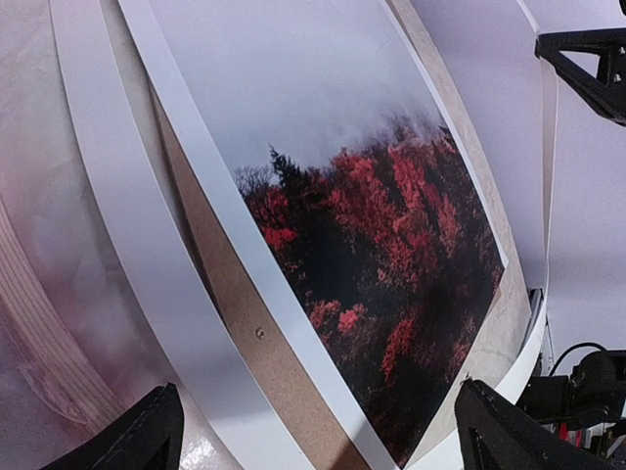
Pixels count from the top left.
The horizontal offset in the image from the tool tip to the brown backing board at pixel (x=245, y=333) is 31 millimetres to the left.
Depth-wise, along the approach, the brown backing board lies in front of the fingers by 50 millimetres.
